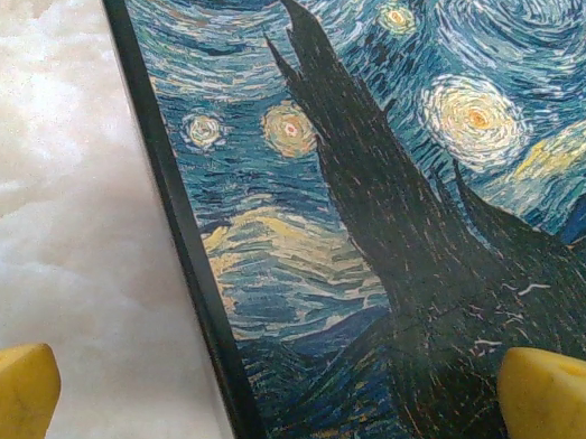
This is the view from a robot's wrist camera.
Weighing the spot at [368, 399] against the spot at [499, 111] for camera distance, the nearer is the spot at [368, 399].
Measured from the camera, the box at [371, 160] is 111 millimetres away.
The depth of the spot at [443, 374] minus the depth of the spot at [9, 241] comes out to -70 millimetres.
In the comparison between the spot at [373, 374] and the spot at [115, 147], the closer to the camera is the spot at [373, 374].
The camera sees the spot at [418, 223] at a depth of 107 millimetres.
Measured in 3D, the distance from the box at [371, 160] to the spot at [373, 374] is 50 millimetres.
